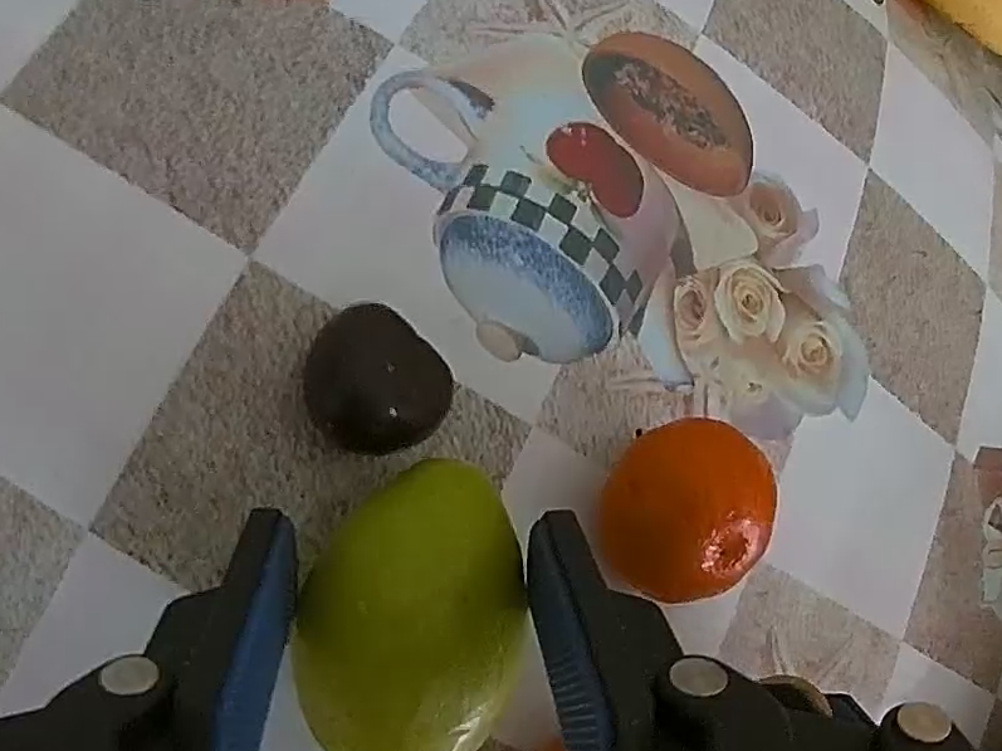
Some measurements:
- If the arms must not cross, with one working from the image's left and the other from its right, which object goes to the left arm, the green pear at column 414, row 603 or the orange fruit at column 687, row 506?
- the green pear
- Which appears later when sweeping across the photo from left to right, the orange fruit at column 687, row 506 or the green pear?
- the orange fruit
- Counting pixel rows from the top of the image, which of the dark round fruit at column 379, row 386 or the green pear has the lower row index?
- the dark round fruit
